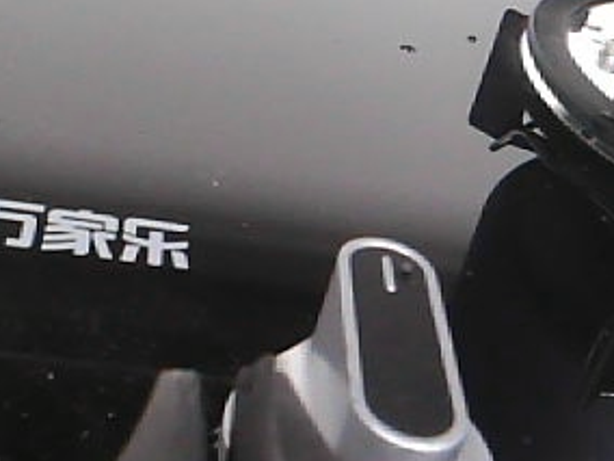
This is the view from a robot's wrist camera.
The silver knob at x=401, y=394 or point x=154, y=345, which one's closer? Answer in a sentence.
From the camera's viewpoint, the closer of point x=154, y=345 and the silver knob at x=401, y=394 is the silver knob at x=401, y=394.

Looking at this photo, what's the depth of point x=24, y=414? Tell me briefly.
The range from the camera to point x=24, y=414 is 18.3 centimetres.

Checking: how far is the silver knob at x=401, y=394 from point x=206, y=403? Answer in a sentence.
As the crow flies, the silver knob at x=401, y=394 to point x=206, y=403 is 4.5 centimetres.

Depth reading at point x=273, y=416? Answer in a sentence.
The distance between the camera and point x=273, y=416 comes out to 10.2 centimetres.

